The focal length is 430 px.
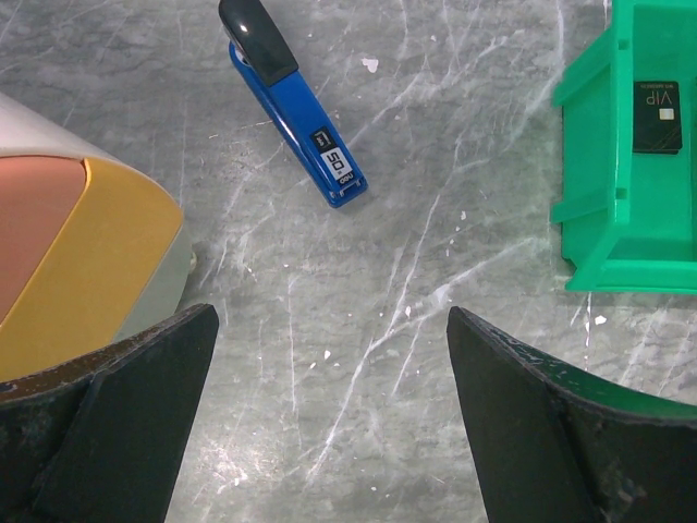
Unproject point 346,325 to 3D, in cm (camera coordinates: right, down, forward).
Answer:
(-0.1, 4.5, 31.4)

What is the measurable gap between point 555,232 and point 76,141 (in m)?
0.307

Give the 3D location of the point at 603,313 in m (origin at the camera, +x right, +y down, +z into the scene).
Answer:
(0.193, 0.037, 0.318)

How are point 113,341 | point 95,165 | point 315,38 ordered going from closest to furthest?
point 95,165
point 113,341
point 315,38

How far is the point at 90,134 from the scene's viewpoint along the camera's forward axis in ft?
1.050

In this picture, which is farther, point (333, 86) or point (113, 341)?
point (333, 86)

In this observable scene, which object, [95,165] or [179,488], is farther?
[179,488]

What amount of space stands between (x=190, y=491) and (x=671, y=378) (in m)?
0.365

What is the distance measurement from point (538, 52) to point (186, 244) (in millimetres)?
299

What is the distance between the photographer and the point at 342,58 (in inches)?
12.88

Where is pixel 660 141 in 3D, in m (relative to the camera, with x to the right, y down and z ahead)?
(0.239, -0.094, 0.322)

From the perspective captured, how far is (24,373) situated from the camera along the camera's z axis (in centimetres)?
16.2

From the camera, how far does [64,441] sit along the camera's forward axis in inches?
2.87

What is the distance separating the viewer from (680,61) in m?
0.308

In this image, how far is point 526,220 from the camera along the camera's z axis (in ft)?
1.055

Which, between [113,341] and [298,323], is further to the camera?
[298,323]

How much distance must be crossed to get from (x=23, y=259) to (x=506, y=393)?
14.8 centimetres

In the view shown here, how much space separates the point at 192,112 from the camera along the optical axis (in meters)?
0.322

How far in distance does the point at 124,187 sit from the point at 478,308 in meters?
0.247

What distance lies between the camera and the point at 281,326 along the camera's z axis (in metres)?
0.313

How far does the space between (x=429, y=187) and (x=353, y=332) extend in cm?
12.3

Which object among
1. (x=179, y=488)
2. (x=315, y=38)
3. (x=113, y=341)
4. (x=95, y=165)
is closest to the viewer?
(x=95, y=165)

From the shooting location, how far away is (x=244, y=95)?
0.324 meters
